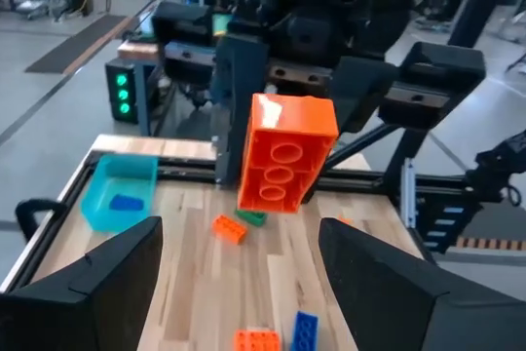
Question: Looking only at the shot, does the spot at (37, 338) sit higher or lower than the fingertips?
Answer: In the shot, the spot at (37, 338) appears lower than the fingertips.

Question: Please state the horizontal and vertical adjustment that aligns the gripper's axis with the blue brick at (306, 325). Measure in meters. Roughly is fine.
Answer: The sideways and vertical offset from the gripper's axis to the blue brick at (306, 325) is 0.12 meters to the right and 0.31 meters down.

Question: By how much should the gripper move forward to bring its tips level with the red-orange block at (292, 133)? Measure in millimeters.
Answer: Approximately 13 millimeters.

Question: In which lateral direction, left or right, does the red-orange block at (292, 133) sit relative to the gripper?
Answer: Looks like right.

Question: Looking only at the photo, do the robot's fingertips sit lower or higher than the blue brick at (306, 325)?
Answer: The robot's fingertips are higher in the photo.

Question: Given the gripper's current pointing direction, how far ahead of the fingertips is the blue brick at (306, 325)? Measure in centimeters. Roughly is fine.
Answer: 27 centimeters.

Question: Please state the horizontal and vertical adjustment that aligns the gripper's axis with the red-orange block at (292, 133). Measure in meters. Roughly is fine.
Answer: Shift 0.02 meters to the right and 0.03 meters up.

